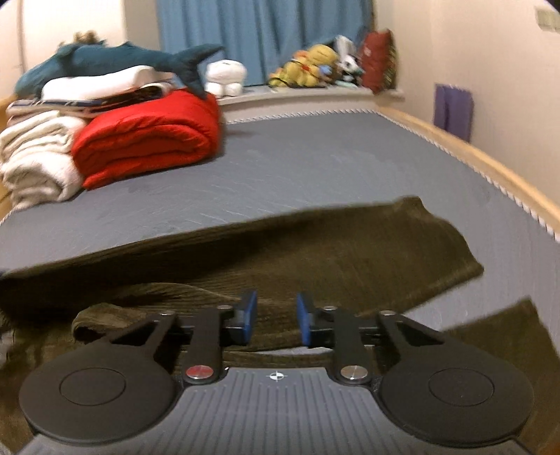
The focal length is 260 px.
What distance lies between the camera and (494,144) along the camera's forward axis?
854 millimetres

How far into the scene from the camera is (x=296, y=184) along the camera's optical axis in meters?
0.672

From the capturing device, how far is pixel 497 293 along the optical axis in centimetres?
31.4

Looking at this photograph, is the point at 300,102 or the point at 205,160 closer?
the point at 205,160

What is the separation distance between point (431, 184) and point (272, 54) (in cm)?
161.0

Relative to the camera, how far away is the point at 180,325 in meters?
0.084

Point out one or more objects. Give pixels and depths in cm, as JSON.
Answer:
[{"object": "grey mattress", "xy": [315, 168], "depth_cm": 74.8}]

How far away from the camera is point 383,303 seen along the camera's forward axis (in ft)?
1.122

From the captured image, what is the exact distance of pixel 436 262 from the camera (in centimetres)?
38.1

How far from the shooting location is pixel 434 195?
57.2 cm

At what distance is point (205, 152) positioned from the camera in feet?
2.843

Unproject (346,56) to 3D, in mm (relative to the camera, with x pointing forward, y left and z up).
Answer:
(1270, -412, 1097)

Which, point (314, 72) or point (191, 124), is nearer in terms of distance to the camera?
point (191, 124)

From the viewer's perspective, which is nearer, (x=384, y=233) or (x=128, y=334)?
(x=128, y=334)

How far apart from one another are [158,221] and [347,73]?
4.564ft

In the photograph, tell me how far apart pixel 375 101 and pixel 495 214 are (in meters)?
1.074

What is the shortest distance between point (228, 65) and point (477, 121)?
132.9cm

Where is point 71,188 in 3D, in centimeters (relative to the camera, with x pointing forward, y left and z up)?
(80.7, 83.7, 20.3)
